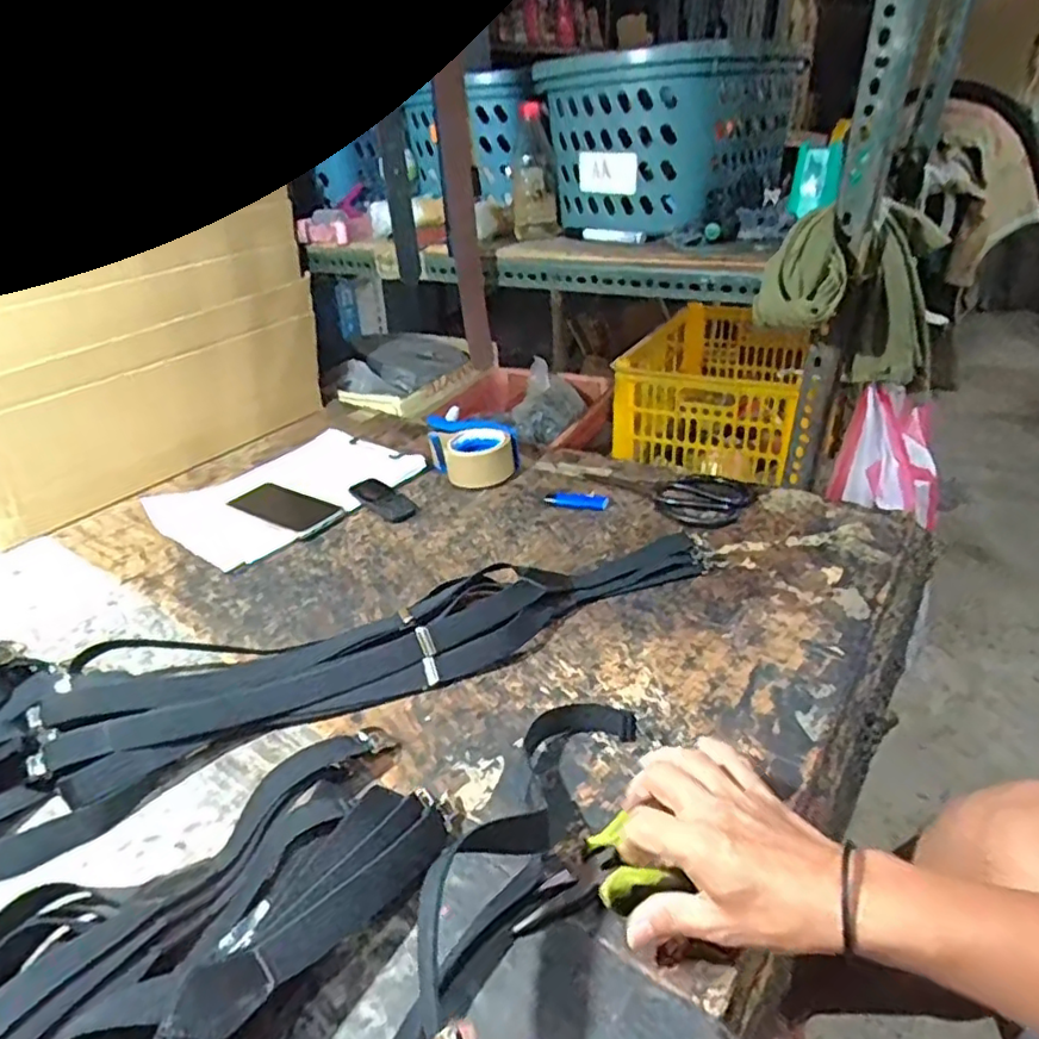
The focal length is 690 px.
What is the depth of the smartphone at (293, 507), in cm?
92.5
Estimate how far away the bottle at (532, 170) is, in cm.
95.6
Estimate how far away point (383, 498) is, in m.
0.920
